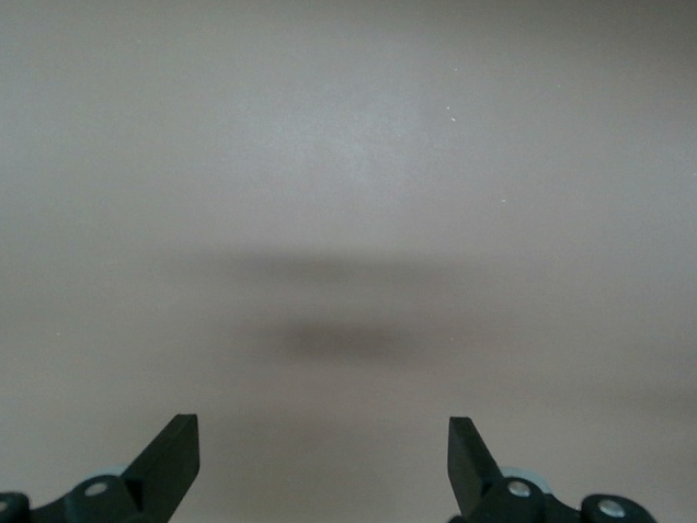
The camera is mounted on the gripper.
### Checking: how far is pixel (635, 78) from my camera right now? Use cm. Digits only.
44.3

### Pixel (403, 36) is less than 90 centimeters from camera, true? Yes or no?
Yes.

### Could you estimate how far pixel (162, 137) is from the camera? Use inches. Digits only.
17.6

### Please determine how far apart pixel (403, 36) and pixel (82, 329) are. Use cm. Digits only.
47.1

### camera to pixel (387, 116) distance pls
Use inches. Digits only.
17.6

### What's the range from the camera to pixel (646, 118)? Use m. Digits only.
0.448

